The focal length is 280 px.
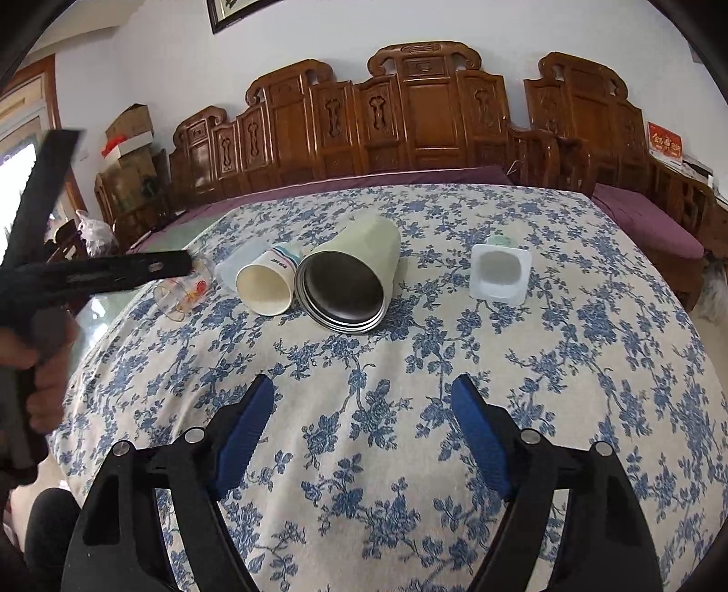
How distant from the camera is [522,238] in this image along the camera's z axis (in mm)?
371

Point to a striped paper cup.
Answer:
(266, 283)

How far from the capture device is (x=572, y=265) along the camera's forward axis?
0.303 m

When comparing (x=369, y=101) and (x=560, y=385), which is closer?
(x=560, y=385)

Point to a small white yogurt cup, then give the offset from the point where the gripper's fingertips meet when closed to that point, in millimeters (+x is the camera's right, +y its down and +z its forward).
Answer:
(499, 272), offset (142, -72, 137)

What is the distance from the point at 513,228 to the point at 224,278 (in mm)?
458

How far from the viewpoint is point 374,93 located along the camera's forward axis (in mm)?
1035

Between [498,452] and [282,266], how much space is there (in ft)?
0.955

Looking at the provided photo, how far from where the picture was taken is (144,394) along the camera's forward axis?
0.848 feet

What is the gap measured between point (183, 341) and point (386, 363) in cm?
27.4

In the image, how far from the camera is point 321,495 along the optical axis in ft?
0.539

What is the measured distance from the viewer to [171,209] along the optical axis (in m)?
1.598

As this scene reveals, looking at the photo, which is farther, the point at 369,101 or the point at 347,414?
the point at 369,101

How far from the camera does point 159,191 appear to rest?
1.456 metres

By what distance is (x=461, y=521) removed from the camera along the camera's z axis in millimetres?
133

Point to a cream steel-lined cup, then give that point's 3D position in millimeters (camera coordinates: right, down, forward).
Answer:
(348, 283), at (-14, -25, 288)

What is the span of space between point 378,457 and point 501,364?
0.430 feet

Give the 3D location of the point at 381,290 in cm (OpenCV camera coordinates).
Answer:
(1.8, -1.6, 27.4)

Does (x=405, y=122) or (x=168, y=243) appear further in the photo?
(x=405, y=122)

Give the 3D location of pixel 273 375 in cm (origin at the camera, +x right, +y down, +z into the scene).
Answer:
(-8.6, 6.7, 25.7)
